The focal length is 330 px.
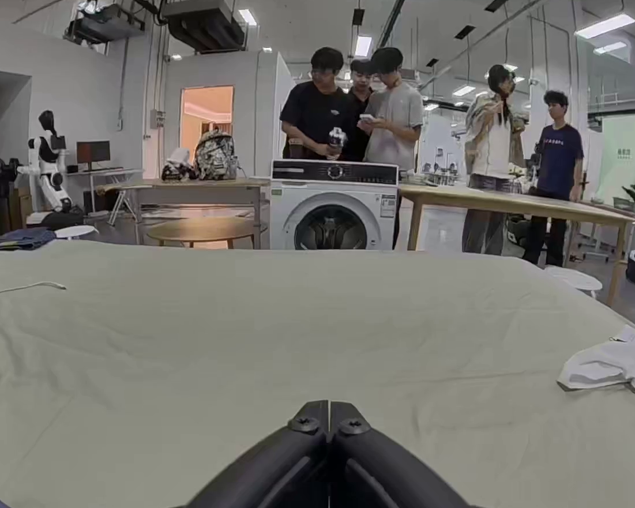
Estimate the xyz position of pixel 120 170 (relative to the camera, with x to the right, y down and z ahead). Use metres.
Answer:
(-3.446, -1.467, 4.965)

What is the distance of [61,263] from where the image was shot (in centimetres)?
75.5

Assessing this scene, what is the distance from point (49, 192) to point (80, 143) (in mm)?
1806

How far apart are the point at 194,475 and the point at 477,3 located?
9134 millimetres

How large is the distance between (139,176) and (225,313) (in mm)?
6062

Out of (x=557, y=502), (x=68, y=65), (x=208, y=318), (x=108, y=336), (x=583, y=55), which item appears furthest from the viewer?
(x=583, y=55)

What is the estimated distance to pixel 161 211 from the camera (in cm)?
515.3

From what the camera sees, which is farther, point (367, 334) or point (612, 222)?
point (612, 222)

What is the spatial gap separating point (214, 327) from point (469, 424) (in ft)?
1.333

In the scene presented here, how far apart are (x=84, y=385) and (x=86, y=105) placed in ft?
20.703

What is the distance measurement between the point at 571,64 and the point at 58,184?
28.630 feet

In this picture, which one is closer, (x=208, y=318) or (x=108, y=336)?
(x=108, y=336)

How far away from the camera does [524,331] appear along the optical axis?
516mm

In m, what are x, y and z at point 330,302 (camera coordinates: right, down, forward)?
(0.025, 0.094, 0.634)

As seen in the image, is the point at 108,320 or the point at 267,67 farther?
the point at 267,67

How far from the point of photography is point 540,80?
195.70 inches

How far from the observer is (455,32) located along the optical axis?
735.3 cm

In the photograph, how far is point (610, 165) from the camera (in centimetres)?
344.9

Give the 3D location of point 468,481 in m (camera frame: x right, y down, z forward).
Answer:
(0.143, 0.217, 0.242)

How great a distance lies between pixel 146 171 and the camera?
560.7cm

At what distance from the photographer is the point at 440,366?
0.428 m

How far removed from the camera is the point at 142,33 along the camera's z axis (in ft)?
15.411

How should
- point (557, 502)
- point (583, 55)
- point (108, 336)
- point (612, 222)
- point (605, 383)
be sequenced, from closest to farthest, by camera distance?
1. point (557, 502)
2. point (605, 383)
3. point (108, 336)
4. point (612, 222)
5. point (583, 55)
